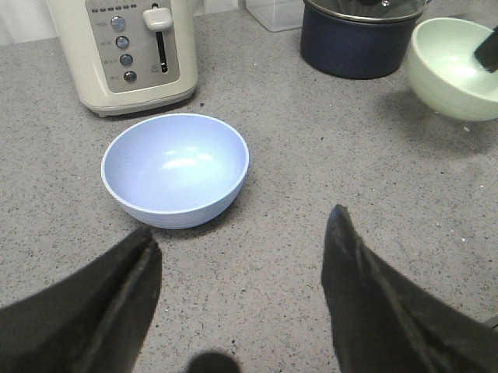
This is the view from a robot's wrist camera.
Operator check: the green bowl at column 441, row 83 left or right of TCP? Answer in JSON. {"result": "right"}
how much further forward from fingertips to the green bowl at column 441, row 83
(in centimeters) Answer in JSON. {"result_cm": 28}
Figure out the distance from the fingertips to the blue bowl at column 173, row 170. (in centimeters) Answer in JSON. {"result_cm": 30}
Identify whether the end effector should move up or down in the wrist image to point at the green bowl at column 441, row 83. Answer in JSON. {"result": "up"}
